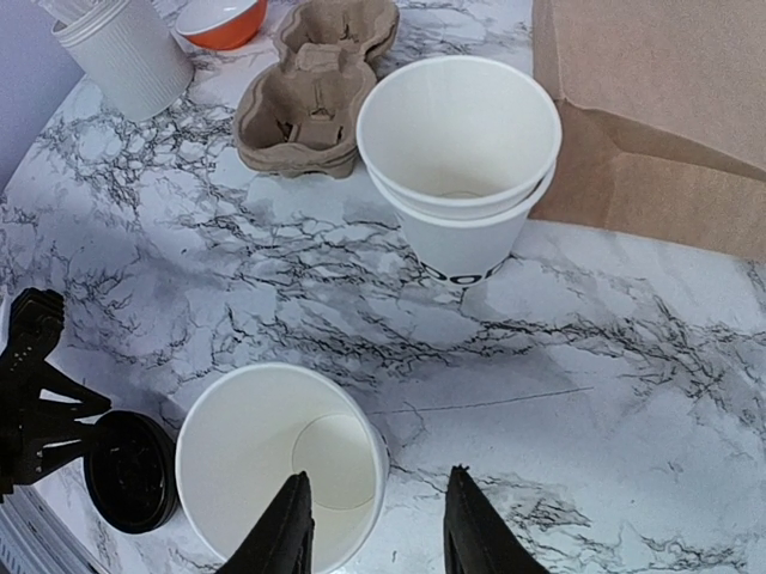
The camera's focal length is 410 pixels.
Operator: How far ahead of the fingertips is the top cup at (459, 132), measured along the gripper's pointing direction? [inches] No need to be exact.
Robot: Approximately 6 inches.
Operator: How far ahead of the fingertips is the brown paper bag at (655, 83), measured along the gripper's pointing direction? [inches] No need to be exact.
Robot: Approximately 5 inches.
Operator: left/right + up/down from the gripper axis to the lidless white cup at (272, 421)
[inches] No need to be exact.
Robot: Left by 2 inches, then down by 3 inches.
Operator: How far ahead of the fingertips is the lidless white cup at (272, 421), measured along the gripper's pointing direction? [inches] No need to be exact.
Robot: Approximately 4 inches.
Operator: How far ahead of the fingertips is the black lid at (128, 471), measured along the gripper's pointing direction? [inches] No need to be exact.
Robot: Approximately 4 inches.
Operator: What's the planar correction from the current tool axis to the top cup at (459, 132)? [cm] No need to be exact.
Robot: Right by 5 centimetres, then up by 7 centimetres.
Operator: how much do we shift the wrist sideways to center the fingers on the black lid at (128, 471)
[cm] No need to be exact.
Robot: Left by 18 centimetres.
